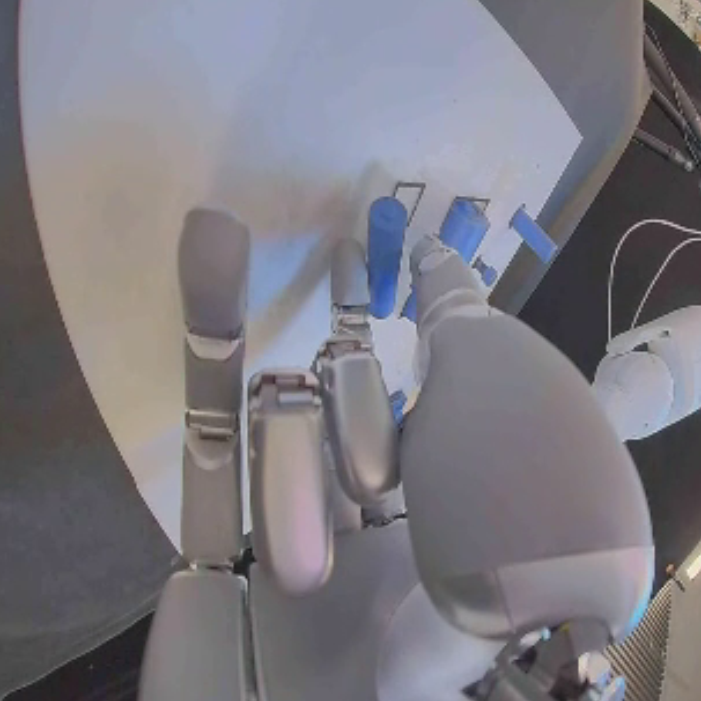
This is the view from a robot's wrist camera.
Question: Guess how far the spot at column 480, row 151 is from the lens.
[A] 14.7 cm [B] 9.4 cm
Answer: A

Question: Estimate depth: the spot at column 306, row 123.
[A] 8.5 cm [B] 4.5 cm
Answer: A

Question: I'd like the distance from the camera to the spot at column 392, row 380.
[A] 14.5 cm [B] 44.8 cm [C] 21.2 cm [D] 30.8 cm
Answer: D

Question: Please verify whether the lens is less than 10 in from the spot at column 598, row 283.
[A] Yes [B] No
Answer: B

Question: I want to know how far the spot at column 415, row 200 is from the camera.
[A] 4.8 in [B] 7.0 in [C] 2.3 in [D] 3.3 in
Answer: A

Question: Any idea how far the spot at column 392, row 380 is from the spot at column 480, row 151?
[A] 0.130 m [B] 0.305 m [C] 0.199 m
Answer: C

